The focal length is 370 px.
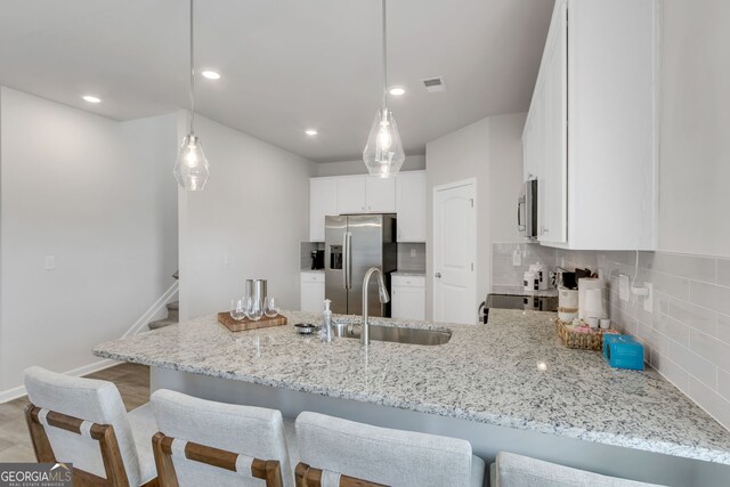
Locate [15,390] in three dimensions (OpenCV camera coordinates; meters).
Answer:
(-2.88, 1.21, 3.07)

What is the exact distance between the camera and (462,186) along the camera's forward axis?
406 centimetres

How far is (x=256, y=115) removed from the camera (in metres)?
3.71

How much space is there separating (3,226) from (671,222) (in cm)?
428

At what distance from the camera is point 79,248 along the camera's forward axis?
3.57 m

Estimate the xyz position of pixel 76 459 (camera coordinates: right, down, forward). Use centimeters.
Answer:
(-96, 72, 125)

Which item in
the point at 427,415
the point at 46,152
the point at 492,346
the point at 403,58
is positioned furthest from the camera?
the point at 46,152

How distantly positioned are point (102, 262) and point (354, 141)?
3085mm

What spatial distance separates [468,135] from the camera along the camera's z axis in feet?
13.0

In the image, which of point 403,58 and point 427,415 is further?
point 403,58

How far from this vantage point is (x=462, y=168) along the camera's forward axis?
4.05m

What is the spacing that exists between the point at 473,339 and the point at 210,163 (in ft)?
10.4

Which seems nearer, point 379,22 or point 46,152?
point 379,22

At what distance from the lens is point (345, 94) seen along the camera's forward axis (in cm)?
316

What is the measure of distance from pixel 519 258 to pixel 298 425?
125 inches

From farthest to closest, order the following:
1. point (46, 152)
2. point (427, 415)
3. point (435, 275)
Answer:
point (435, 275) → point (46, 152) → point (427, 415)

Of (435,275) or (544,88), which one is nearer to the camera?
(544,88)

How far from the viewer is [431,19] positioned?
210cm

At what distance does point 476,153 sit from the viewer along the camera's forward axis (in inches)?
152

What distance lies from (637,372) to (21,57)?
3898 mm

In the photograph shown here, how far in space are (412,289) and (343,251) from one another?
103 centimetres

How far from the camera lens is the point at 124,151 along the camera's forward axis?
4016mm

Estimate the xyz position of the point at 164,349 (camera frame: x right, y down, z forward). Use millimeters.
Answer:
(-841, 446, 1566)
